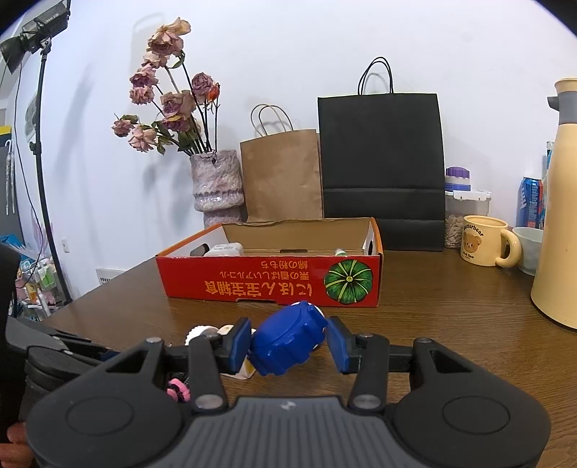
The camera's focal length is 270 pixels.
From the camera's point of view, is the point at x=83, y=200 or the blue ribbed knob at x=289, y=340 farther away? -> The point at x=83, y=200
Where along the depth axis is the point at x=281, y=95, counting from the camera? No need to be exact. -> ~60cm
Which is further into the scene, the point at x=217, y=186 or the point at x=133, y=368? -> The point at x=217, y=186
